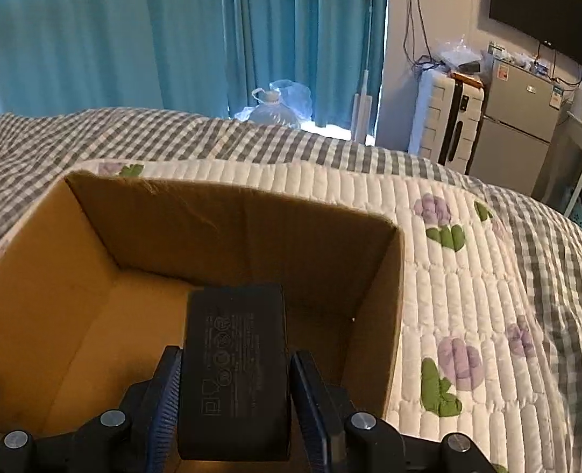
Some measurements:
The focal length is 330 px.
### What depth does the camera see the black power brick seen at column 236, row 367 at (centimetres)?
~10.9cm.

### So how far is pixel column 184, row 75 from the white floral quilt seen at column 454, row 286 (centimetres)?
~161.9cm.

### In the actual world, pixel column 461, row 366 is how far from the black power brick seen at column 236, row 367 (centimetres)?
~19.4cm.

